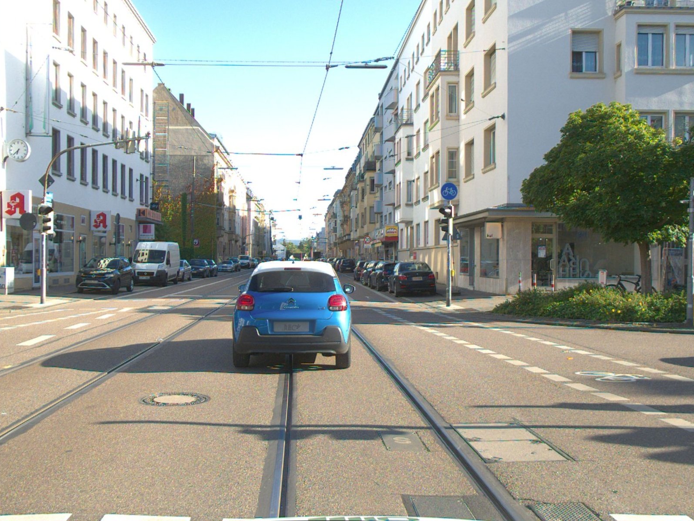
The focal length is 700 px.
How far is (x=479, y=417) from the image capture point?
701 cm

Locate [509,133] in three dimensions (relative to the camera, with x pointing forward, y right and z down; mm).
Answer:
(28054, 6472, -4790)

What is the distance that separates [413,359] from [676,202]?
10.8 m

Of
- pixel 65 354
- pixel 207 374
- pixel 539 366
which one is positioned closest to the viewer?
pixel 207 374

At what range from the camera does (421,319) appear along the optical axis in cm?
1915

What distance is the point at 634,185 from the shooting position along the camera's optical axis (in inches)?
716

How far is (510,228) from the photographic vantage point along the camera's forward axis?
91.9 feet

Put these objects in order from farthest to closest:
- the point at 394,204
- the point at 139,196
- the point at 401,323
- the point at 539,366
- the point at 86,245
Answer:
the point at 394,204
the point at 139,196
the point at 86,245
the point at 401,323
the point at 539,366

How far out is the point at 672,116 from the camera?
90.5 ft

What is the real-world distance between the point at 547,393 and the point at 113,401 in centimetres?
502

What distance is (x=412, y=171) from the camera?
51.9m

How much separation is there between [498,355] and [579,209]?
31.1 feet

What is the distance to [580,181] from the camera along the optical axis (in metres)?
19.2

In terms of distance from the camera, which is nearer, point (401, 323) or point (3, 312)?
point (401, 323)

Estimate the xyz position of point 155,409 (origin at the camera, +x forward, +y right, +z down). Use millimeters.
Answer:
(7190, -1978, 1467)

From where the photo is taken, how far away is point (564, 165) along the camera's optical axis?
19.9m

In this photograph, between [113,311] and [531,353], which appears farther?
[113,311]

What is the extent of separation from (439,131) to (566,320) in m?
19.7

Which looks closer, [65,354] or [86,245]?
[65,354]

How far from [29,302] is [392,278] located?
617 inches

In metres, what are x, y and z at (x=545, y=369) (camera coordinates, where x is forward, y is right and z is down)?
(10.29, 2.89, 1.51)

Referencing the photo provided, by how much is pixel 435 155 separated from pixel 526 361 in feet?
91.9

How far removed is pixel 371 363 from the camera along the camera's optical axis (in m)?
10.7
